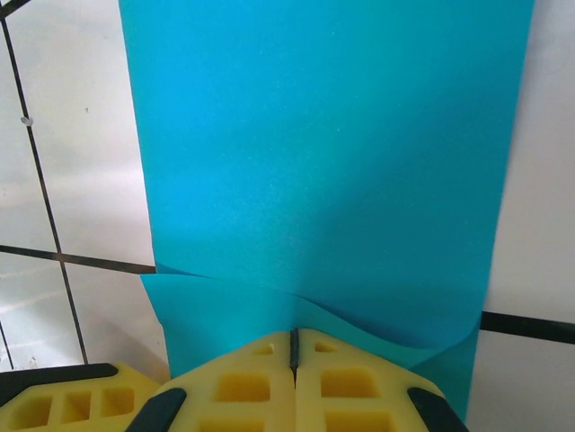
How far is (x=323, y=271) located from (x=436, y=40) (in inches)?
2.09

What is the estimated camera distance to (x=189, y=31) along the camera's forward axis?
0.091 meters

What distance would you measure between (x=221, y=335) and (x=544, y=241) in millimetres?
89

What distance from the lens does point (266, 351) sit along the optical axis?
0.261 feet

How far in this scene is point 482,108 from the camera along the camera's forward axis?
61 mm

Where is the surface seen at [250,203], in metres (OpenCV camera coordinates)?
(-0.010, -0.004, 0.093)

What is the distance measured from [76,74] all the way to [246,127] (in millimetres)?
76

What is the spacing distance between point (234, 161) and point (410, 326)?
5.8 cm

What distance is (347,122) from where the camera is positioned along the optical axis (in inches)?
2.94

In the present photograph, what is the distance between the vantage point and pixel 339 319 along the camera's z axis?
0.283 ft

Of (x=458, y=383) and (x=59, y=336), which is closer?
(x=458, y=383)

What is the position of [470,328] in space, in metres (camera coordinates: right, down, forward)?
(0.037, 0.022, 0.071)

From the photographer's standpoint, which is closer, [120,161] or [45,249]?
[120,161]

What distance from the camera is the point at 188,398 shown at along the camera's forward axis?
6.1 cm

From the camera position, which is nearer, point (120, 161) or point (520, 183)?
point (520, 183)

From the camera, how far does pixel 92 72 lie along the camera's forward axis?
117 mm

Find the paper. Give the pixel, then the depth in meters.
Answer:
[323,162], 0.079 meters

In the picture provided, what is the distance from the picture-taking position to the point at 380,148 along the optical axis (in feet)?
0.237
